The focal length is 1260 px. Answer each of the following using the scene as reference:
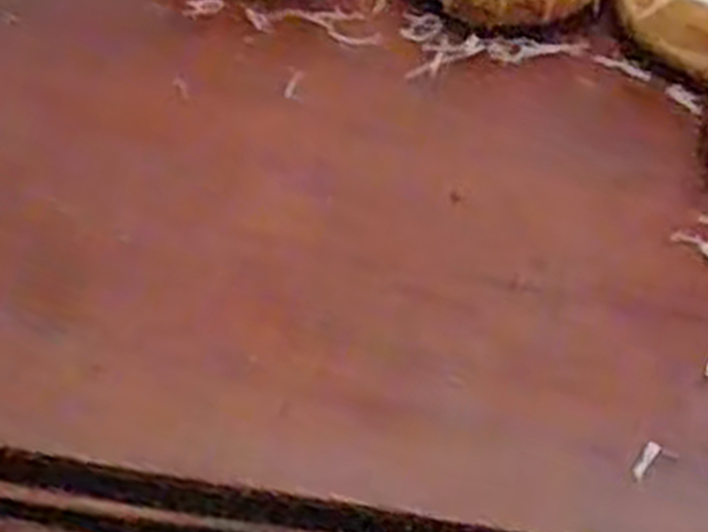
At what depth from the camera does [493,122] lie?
0.456 m

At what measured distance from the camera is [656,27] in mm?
478

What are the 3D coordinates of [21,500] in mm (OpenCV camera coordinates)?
(-88, 62, 344)

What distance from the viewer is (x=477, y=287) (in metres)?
0.391

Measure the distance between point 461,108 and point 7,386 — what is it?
0.195 m

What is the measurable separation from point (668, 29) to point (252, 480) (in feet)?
0.803

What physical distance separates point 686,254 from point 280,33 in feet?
0.577

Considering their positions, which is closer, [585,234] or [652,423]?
[652,423]

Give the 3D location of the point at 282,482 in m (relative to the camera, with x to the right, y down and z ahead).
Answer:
(-0.019, 0.058, 0.346)

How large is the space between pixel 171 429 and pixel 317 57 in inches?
6.86

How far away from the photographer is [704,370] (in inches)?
14.81

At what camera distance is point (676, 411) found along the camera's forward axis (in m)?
0.366

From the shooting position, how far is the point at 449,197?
41.9cm

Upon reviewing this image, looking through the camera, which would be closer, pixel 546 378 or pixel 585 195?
pixel 546 378

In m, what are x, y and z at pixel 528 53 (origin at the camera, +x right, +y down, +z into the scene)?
(0.068, -0.083, 0.485)

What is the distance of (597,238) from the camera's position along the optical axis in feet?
1.360

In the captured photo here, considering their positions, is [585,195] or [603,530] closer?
[603,530]

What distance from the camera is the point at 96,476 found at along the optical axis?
0.345 metres

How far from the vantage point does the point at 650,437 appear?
360mm

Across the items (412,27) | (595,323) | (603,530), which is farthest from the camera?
(412,27)

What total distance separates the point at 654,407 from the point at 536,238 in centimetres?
7.2

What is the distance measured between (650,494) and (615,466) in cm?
1.2

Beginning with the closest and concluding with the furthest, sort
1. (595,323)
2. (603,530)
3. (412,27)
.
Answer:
1. (603,530)
2. (595,323)
3. (412,27)
